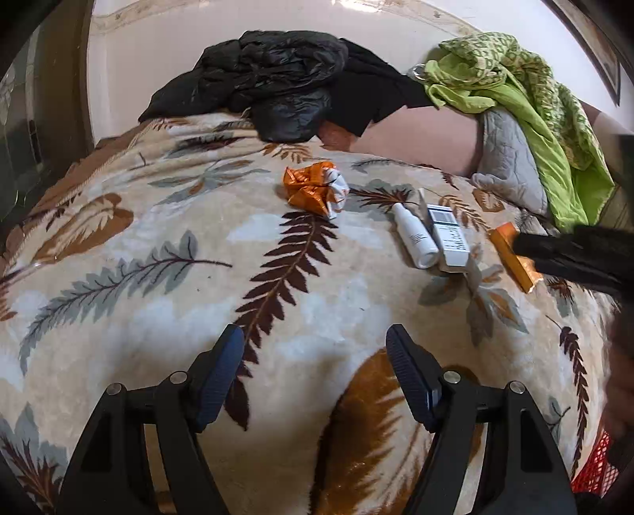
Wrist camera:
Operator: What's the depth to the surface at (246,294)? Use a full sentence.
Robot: From the look of it, the surface at (246,294) is 18.0 centimetres from the camera.
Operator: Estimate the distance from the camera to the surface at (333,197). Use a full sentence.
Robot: From where the picture was taken, the surface at (333,197) is about 25.4 centimetres away.
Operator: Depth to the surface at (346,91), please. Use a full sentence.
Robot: From the lens, the surface at (346,91) is about 46.9 centimetres away.
